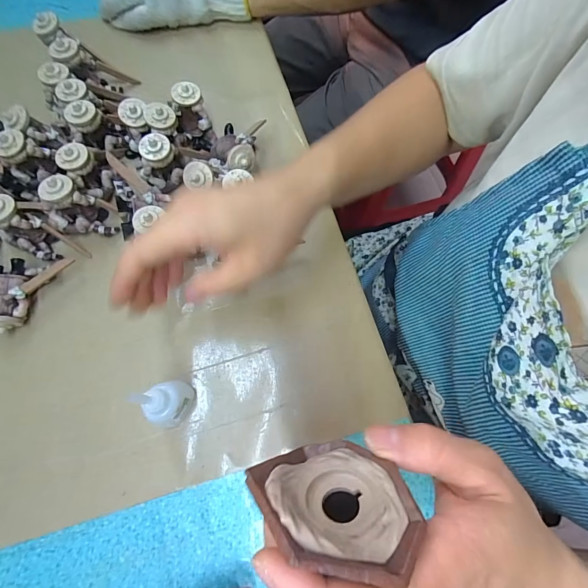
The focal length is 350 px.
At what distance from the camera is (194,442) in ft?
0.92

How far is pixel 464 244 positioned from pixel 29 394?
1.222 feet

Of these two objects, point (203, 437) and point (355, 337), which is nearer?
point (203, 437)

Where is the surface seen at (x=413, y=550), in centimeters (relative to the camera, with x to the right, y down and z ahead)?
(4.1, 8.9, 12.0)

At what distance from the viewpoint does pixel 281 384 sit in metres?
0.29

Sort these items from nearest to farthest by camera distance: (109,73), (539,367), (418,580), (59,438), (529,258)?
(418,580), (539,367), (529,258), (59,438), (109,73)

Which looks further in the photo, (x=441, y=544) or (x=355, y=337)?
(x=355, y=337)

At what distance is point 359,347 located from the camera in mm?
314

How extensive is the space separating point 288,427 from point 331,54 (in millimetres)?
747

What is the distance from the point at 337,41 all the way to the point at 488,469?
80.0cm

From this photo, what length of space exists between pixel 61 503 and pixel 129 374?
0.10 metres

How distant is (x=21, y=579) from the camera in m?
0.25

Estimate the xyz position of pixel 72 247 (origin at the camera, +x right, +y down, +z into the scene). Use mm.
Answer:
(-210, -44, 328)

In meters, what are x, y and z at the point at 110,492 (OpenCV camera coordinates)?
(-0.141, 0.153, 0.266)

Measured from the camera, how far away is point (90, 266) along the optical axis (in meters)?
0.33

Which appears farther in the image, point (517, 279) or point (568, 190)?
point (517, 279)

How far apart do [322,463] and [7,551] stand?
0.27m

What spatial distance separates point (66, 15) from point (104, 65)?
0.15 metres

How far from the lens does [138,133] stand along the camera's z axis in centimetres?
32.9

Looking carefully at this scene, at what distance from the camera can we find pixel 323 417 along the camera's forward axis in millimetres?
287

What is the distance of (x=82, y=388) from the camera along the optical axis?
0.29 meters

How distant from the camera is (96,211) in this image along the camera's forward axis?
326 millimetres

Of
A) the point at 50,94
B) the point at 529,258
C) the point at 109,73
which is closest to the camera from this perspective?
the point at 529,258
